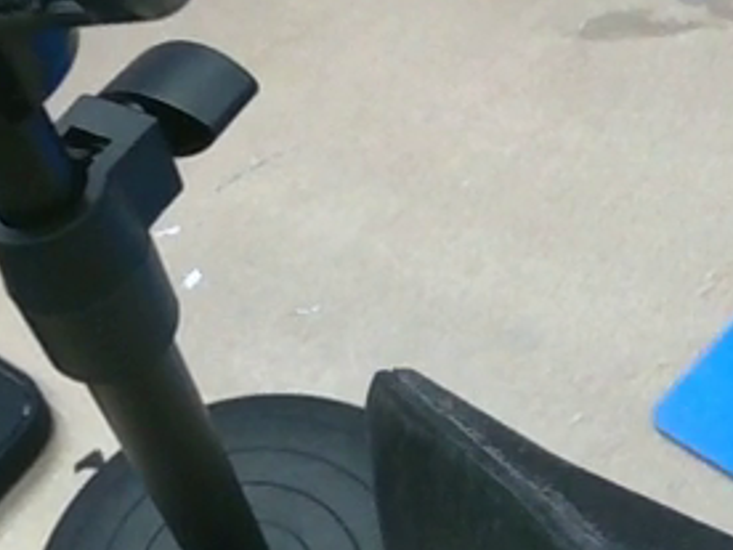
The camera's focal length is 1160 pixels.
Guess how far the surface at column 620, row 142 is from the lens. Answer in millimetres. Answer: Roughly 342 millimeters.
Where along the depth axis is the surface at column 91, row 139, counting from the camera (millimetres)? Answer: Roughly 155 millimeters.
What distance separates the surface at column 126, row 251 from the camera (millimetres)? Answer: Roughly 154 millimeters.
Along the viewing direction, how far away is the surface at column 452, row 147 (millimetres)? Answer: Roughly 351 millimeters.
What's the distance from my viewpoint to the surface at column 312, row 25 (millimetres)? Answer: Roughly 396 millimeters.
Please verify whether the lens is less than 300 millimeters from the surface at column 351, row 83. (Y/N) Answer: N.
